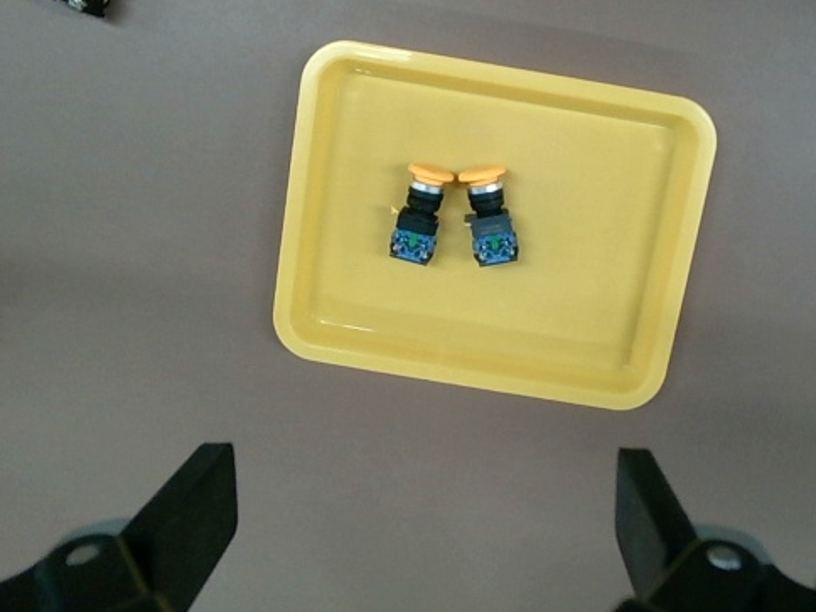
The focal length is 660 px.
Q: Estimate how far from the lens the yellow tray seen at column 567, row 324 is. Give it in centimeters. Write numbers in words.
A: fifty-seven centimetres
Q: Say whether the arm needs to shift left or right to align with the yellow tray.
A: right
